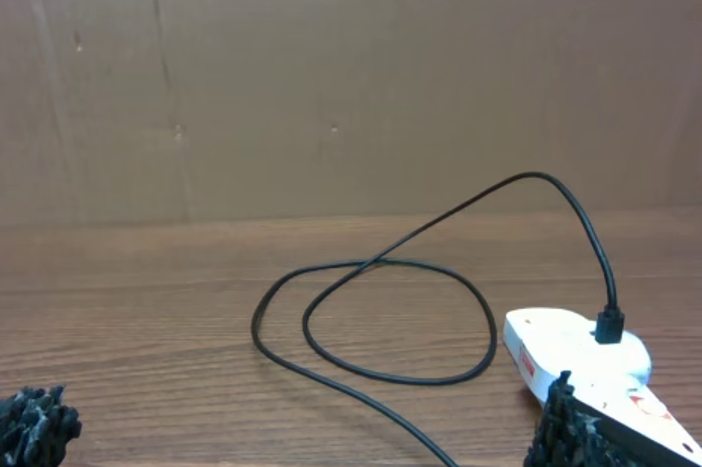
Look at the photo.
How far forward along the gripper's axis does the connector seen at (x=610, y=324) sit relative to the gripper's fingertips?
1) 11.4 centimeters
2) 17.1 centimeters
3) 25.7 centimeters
2
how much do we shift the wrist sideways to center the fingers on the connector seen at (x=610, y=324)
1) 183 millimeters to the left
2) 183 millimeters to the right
2
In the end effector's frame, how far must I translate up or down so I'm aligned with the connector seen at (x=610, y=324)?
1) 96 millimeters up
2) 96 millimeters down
2
